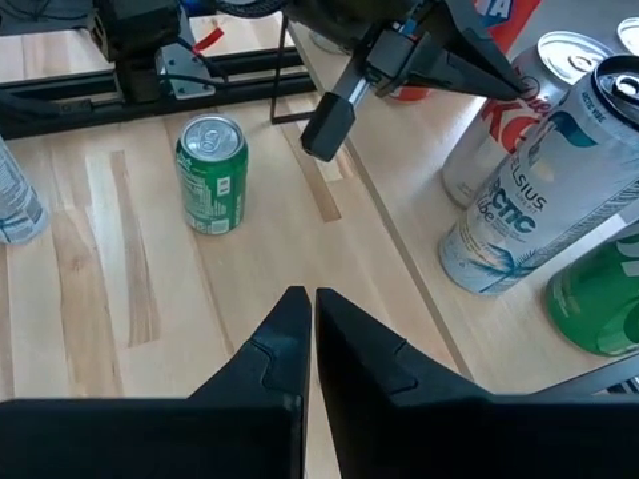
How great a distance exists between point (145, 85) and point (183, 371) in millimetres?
327

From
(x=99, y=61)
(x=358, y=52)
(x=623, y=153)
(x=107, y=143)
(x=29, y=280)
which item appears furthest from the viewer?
(x=99, y=61)

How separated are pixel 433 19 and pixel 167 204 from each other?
1.085ft

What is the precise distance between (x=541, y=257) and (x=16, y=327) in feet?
1.397

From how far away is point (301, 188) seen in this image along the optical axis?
0.511 metres

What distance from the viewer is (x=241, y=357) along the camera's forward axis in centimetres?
6.9

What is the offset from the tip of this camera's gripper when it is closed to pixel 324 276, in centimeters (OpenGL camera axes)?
(0.3, -2.1, -35.1)

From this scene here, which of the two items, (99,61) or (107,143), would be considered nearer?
(107,143)

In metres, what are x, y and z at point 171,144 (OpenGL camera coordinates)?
(-0.179, 0.115, -0.507)

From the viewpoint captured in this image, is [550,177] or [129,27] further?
[129,27]

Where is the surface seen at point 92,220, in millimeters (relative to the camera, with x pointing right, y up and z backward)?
(-241, 20, -439)

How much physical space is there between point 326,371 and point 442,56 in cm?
20.8

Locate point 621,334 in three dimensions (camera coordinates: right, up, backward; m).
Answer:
(0.180, -0.057, -0.276)

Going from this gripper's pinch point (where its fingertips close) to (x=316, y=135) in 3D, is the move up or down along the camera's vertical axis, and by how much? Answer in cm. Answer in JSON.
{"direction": "up", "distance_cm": 7.4}

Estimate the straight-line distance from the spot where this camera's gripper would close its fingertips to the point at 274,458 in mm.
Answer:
74

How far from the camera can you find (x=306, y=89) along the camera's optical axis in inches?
23.17

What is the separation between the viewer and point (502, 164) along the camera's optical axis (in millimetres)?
256

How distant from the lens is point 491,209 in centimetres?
26.0

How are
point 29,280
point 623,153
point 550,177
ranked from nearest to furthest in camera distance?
point 623,153 → point 550,177 → point 29,280

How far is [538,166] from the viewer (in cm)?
22.3

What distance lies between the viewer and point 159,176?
48.2cm

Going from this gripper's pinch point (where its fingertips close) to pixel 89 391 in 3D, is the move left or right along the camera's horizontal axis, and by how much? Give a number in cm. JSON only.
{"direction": "left", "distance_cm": 20.0}

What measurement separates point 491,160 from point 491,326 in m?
0.111

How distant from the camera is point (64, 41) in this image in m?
0.558

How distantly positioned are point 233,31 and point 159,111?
19.3 cm

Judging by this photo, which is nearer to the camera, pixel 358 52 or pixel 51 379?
pixel 358 52

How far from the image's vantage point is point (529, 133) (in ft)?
0.777
